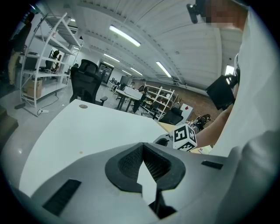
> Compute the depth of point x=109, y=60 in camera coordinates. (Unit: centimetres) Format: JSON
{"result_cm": 442}
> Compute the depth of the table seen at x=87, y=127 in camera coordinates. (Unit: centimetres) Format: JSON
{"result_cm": 24}
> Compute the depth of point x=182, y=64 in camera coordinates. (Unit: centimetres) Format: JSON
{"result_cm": 220}
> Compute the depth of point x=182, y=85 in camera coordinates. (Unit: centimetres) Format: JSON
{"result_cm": 345}
